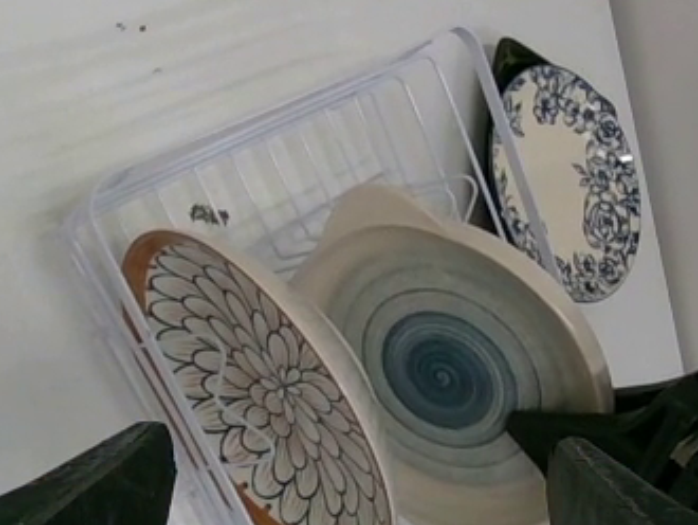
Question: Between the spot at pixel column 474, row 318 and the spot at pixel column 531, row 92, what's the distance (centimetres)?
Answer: About 39.4 cm, straight-line.

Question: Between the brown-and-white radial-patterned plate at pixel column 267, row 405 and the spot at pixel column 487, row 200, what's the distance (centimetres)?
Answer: About 31.7 cm, straight-line.

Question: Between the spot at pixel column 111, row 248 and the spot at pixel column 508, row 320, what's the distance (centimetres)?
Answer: About 24.8 cm, straight-line.

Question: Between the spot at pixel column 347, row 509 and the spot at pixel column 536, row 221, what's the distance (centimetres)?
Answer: About 37.3 cm, straight-line.

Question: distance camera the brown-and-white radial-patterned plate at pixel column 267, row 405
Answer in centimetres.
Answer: The brown-and-white radial-patterned plate at pixel column 267, row 405 sits about 45.9 cm away.

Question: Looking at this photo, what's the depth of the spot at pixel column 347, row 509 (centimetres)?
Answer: The spot at pixel column 347, row 509 sits about 43.1 cm away.

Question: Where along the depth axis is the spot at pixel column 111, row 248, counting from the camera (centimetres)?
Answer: It's roughly 50.5 cm from the lens.

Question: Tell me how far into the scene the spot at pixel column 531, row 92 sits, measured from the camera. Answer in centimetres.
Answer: Roughly 74.0 cm.

